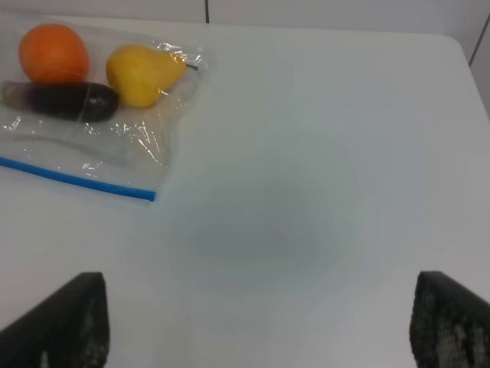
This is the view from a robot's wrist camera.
For the fingertips to be even with the bag at 73,129, the arm must advance 39.4 cm.
To bring the tool in line with the bag at 73,129, nudge it left.
